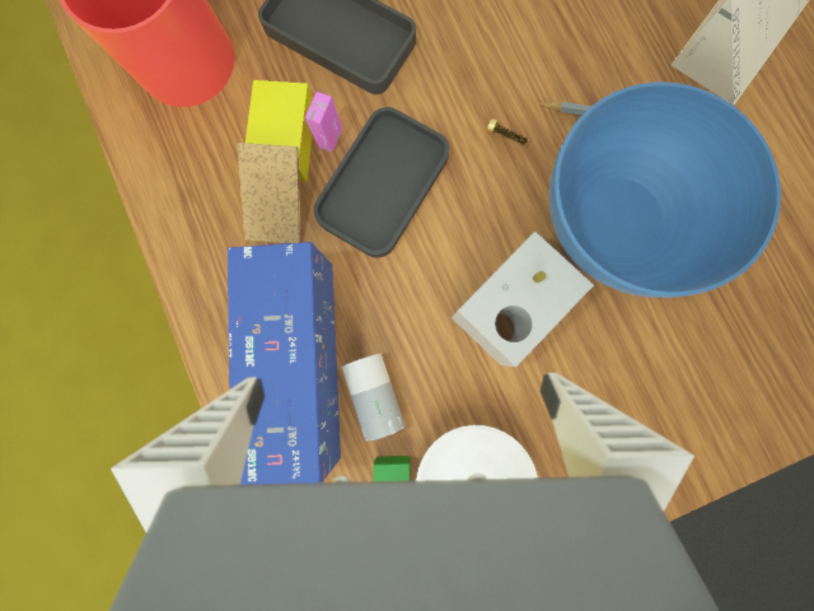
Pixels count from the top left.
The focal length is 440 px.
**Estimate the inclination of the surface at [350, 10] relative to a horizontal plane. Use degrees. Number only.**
0

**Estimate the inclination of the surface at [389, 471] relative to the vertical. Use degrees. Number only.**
89

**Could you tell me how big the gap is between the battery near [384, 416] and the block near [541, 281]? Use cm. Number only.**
7

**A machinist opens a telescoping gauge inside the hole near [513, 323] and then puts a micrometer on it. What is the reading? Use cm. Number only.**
3

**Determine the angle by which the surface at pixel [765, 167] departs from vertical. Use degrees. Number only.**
3

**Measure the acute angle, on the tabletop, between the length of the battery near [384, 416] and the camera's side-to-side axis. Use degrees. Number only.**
71

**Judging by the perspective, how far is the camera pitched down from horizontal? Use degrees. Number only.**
83

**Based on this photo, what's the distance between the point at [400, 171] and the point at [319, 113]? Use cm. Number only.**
8

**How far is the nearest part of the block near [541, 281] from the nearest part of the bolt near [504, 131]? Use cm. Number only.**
9

